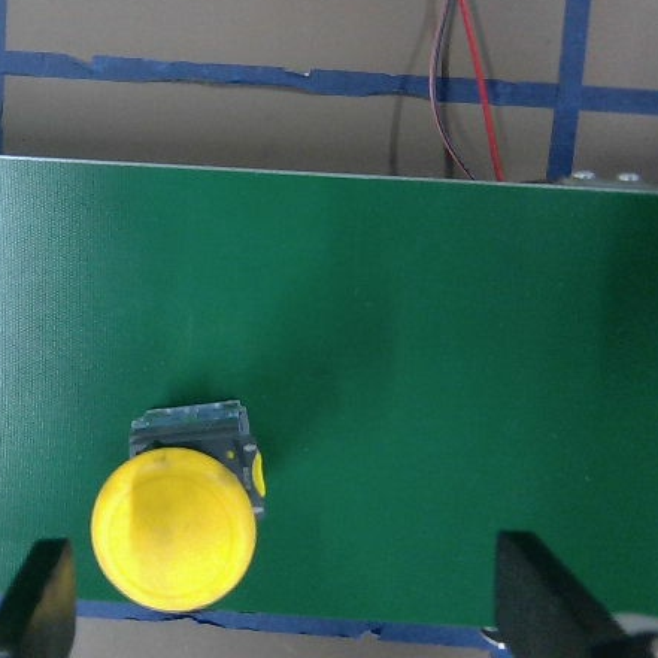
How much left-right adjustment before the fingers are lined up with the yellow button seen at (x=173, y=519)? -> 2.5 centimeters left
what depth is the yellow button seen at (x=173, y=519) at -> 16.6 centimeters
